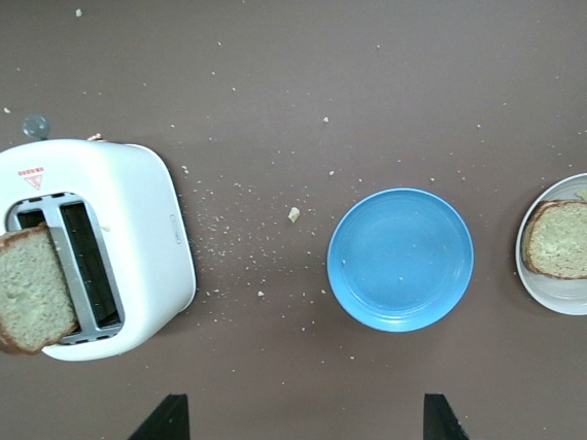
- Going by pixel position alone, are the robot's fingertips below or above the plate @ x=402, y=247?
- The robot's fingertips appear below the plate @ x=402, y=247 in the shot.
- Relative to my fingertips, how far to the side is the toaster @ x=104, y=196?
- Probably 20.6 centimeters to the left.
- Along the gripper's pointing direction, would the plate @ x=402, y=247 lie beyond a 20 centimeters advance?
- yep
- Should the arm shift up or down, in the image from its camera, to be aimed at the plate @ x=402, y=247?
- Up in the wrist-cam view.
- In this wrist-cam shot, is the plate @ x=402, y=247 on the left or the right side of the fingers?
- Right for the plate @ x=402, y=247.
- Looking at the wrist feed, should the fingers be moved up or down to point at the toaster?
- Looks like up.
